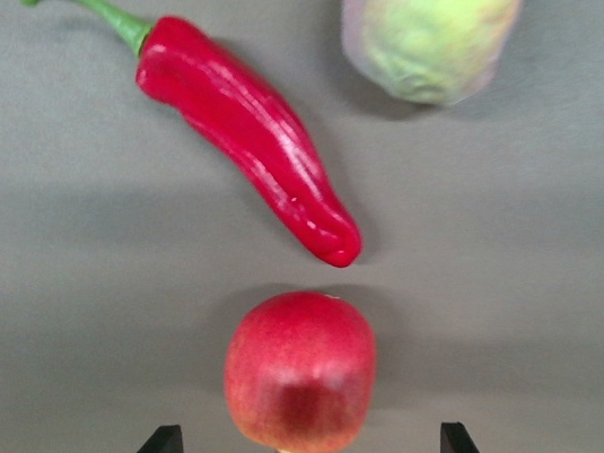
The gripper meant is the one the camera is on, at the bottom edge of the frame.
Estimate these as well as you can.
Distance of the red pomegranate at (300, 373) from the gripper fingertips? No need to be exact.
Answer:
Roughly 4 cm.
